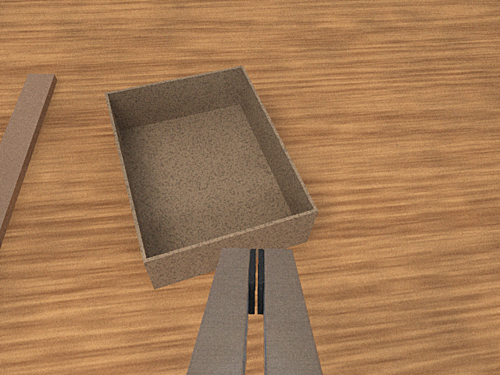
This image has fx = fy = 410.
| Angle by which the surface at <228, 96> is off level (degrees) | 90 |
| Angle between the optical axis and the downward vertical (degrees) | 34 |
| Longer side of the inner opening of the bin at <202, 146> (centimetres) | 15.4 |
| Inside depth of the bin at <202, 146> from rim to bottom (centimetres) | 4.5 |
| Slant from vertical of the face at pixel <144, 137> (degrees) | 90 |
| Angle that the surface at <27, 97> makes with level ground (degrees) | 0 |
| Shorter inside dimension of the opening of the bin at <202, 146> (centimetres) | 11.6 |
